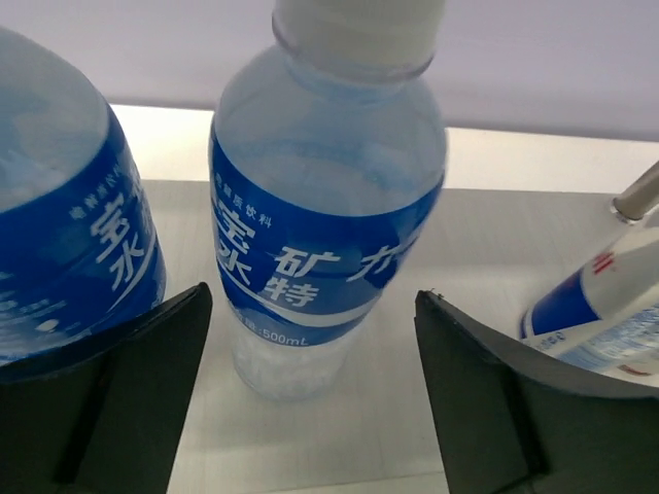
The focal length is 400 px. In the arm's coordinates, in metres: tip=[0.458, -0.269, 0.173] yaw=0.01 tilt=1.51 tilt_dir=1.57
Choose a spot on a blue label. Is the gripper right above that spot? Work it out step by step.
Blue label: pixel (83, 267)
Going straight down, the gripper lands at: (287, 378)
Offset right in the image: about -0.058 m
Offset up in the image: about -0.024 m (measured parallel to the ground, though from here the point appears above the landing spot)
Image right, in the arm's axes = (cos(yaw), sin(yaw)) = (cos(0.01), sin(0.01)) = (1.000, 0.010)
Image up, in the arm's axes = (-sin(yaw), cos(yaw)) = (-0.010, 1.000)
Move = offset right * image right + offset up * image up = -0.058 * (1.000, 0.010) + (-0.024) * (-0.010, 1.000) = (-0.058, -0.025) m
Target = tip + move = (0.458, -0.269) + (-0.058, -0.025) = (0.400, -0.294) m
Distance to move = sqrt((-0.058)^2 + (-0.025)^2) = 0.063 m
Lined up (within 0.02 m)? 0.063 >= 0.02, so no
